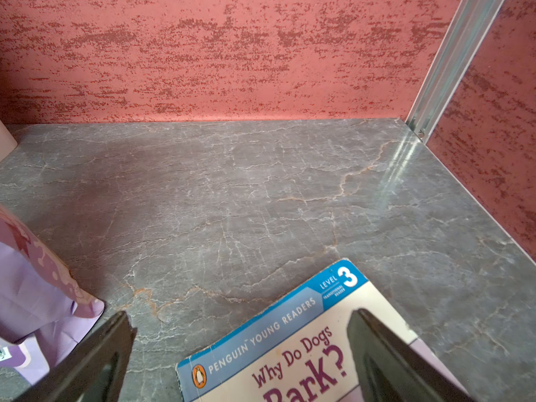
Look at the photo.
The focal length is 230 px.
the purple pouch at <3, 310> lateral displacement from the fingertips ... 138 millimeters to the left
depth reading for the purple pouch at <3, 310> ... 134 millimeters
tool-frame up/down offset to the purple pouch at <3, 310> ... 30 millimeters down
